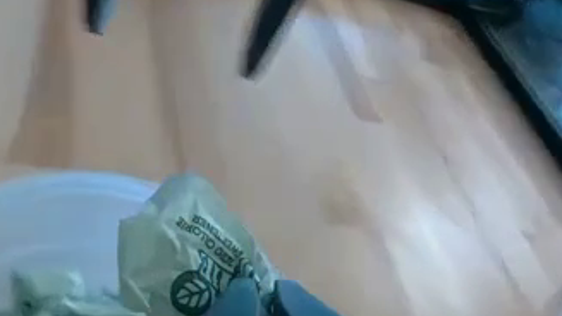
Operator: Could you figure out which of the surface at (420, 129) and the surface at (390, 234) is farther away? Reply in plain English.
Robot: In this photo, of the surface at (420, 129) and the surface at (390, 234), the more distant one is the surface at (420, 129).
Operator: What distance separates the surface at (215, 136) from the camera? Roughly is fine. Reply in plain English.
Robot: The surface at (215, 136) has a depth from the camera of 13 in.
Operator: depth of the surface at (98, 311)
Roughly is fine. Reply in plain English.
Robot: Seen from the camera, the surface at (98, 311) lies at a depth of 5 in.
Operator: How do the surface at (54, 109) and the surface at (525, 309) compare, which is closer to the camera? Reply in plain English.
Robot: Depth-wise, of the surface at (54, 109) and the surface at (525, 309), the nearer is the surface at (54, 109).
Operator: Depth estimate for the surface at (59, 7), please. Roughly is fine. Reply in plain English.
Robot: From the lens, the surface at (59, 7) is about 13 in away.
